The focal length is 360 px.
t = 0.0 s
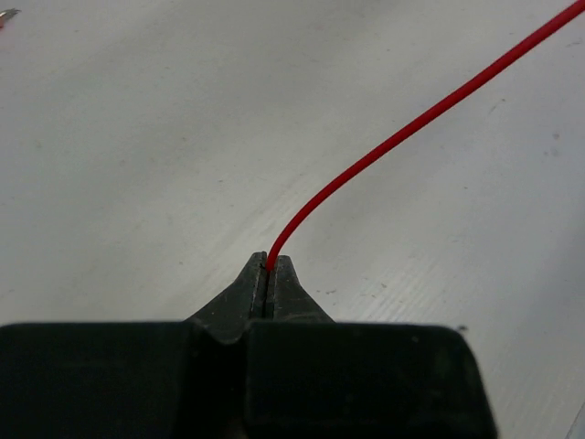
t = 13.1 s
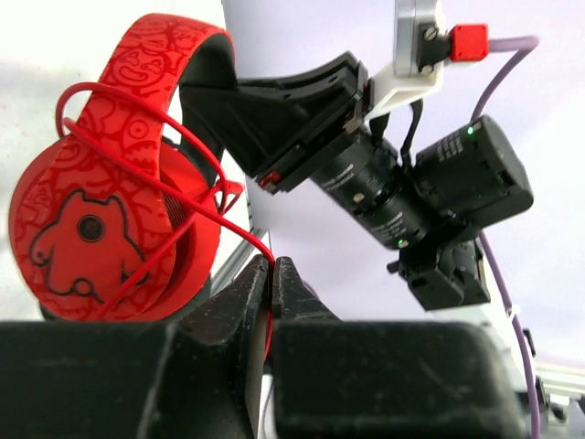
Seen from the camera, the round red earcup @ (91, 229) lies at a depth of 137 millimetres.
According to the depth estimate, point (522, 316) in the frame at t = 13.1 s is 740 millimetres from the camera.
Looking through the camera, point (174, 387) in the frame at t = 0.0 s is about 36 millimetres away.
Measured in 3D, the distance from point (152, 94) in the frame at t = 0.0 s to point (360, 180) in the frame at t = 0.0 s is 153 millimetres.
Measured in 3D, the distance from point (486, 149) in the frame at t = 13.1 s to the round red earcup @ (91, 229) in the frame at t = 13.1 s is 236 millimetres.
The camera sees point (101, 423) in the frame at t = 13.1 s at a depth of 30 millimetres.
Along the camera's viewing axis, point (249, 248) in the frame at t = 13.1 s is 732 millimetres out.
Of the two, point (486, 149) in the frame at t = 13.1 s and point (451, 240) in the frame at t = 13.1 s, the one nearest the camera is point (486, 149) in the frame at t = 13.1 s.
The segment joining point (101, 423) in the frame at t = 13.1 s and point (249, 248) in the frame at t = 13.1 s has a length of 706 millimetres.
